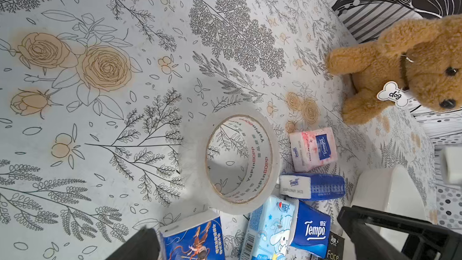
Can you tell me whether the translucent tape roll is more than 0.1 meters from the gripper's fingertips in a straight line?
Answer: yes
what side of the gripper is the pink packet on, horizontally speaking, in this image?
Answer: right
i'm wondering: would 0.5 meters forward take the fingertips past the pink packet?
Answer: yes
